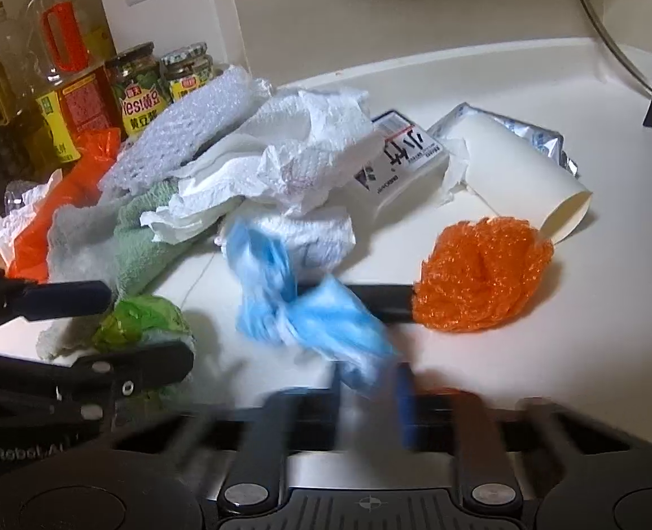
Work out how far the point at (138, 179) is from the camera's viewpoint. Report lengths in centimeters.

25.9 cm

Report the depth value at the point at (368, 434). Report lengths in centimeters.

15.1 cm

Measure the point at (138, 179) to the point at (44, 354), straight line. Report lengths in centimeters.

13.3 cm

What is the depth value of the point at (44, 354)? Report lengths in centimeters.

23.2 cm

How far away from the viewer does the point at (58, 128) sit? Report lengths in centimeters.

44.1 cm

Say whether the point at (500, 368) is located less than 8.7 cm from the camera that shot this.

no

